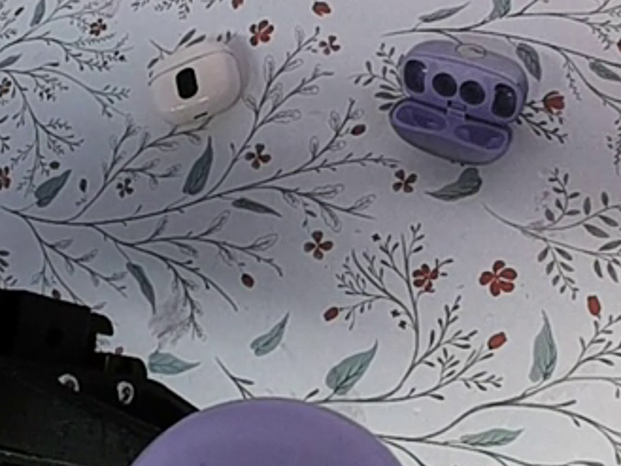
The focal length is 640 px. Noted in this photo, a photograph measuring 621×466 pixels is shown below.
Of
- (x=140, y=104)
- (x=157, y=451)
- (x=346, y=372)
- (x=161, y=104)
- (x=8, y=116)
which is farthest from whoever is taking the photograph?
(x=8, y=116)

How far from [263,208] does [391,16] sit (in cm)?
13.1

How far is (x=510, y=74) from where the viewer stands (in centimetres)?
28.7

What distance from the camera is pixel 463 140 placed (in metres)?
0.30

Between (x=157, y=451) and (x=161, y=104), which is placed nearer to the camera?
(x=157, y=451)

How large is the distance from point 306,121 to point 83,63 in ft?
0.57

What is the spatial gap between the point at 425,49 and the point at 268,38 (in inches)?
4.22

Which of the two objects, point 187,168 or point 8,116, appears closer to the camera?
point 187,168

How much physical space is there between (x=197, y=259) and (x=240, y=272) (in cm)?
2.8

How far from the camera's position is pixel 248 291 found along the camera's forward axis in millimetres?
337

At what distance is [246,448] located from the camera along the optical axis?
0.09 meters

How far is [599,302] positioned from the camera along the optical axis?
0.923ft

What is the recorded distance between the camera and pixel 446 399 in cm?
29.4

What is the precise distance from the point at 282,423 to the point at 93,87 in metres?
0.36

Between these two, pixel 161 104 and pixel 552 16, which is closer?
pixel 552 16

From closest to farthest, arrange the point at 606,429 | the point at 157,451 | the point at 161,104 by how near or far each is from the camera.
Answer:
the point at 157,451
the point at 606,429
the point at 161,104

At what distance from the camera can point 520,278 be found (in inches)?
11.65

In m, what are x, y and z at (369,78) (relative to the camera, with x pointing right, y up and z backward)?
(0.033, 0.084, -0.344)

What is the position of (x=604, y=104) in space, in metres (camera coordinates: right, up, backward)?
(0.151, 0.063, -0.300)

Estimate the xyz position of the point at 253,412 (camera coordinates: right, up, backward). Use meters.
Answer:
(-0.008, -0.026, -0.092)

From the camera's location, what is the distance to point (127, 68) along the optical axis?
1.305ft

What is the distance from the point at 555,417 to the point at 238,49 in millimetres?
268

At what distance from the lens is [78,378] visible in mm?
142
